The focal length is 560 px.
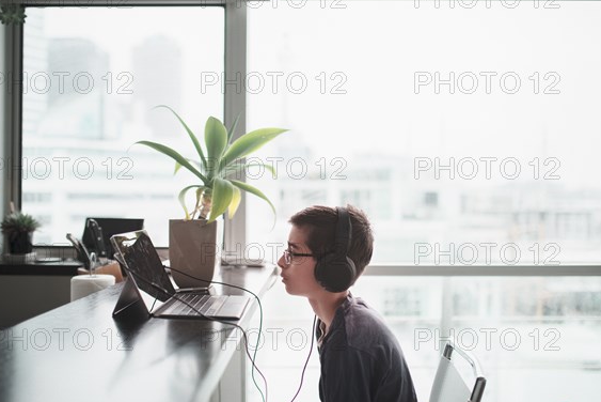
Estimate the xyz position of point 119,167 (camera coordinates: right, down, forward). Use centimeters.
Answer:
(-92, -17, 286)

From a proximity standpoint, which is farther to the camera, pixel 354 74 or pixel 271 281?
pixel 354 74

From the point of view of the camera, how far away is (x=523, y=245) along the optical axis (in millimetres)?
2839

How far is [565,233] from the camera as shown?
286 centimetres

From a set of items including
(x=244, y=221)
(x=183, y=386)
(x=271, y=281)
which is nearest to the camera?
(x=183, y=386)

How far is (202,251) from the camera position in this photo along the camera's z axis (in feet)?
6.35

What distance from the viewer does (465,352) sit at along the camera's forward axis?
1.38m

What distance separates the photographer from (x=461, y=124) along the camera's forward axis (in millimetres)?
2864

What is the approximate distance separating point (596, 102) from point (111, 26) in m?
2.51

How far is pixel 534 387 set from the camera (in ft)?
9.58

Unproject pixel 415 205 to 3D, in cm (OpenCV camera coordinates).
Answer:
(59, 2, 286)

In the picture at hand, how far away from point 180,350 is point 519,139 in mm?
2254

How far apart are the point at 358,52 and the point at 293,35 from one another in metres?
0.34

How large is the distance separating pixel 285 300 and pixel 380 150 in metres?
0.92

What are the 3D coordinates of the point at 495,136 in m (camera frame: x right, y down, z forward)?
(1.00, -0.33, 2.86)

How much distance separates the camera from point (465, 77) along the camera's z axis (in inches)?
112

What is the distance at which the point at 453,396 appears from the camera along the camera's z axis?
52.2 inches

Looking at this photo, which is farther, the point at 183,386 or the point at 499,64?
the point at 499,64

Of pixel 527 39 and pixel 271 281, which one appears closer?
pixel 271 281

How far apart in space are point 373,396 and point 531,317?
76.8 inches

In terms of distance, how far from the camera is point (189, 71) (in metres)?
2.86

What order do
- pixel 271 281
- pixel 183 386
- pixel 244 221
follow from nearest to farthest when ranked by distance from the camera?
pixel 183 386 < pixel 271 281 < pixel 244 221

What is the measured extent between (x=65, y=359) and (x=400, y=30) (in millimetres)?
2316
